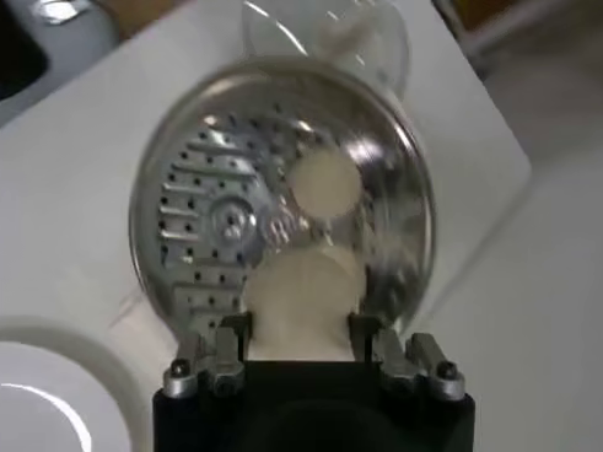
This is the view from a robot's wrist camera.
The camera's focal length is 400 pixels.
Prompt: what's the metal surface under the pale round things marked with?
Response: small holes and raised ridges

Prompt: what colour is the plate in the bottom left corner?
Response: white

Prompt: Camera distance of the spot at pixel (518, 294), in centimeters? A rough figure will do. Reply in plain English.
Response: Approximately 60 centimetres.

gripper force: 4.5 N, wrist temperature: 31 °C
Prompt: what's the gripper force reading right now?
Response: 4.5 N

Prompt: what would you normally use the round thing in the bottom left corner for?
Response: serving food

